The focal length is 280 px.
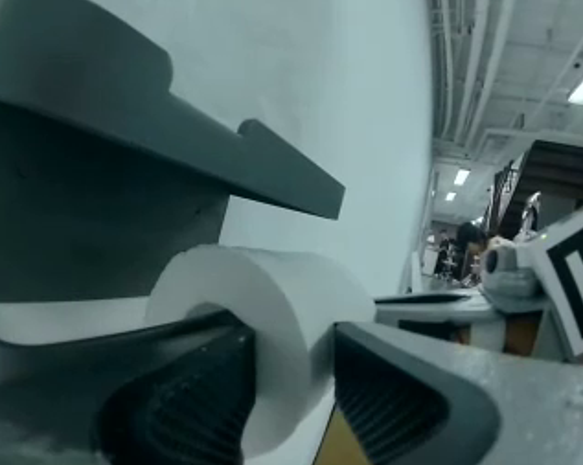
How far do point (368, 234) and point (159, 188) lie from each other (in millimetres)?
604

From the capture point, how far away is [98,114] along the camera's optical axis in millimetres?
40

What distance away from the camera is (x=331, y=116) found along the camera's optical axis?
0.345 m

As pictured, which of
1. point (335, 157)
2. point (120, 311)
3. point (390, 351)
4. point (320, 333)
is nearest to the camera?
point (390, 351)

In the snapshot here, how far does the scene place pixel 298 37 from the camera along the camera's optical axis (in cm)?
23.2

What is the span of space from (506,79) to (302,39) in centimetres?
307.3

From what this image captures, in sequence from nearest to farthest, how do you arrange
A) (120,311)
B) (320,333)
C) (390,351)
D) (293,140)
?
(390,351) < (320,333) < (120,311) < (293,140)

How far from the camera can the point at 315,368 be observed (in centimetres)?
9.8

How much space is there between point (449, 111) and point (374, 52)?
2764 millimetres

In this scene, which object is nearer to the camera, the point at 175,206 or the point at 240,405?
the point at 240,405

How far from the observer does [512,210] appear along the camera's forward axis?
3.394 metres

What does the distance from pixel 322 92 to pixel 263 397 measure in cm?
31.2

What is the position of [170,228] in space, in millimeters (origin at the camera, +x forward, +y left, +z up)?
(171, 78, 1)

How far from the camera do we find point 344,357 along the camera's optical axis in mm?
98

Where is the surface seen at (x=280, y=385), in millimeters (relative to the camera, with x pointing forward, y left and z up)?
(99, 4, -56)

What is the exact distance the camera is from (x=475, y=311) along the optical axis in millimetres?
155

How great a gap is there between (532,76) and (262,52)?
3090mm

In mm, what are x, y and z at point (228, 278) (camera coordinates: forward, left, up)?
(103, 23, -17)

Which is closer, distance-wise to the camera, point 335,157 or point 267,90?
point 267,90

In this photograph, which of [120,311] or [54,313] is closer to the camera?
[54,313]

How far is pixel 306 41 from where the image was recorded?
245 millimetres

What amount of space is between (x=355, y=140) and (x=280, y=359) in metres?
0.426

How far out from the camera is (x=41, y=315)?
114 millimetres
